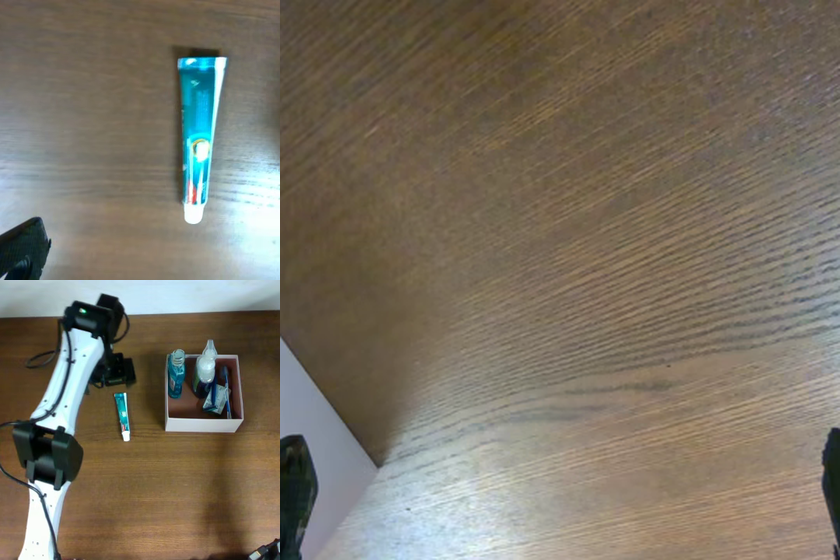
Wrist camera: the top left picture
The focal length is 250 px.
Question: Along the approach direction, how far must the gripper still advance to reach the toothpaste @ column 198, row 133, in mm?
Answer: 109

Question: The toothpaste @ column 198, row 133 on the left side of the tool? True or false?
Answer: false

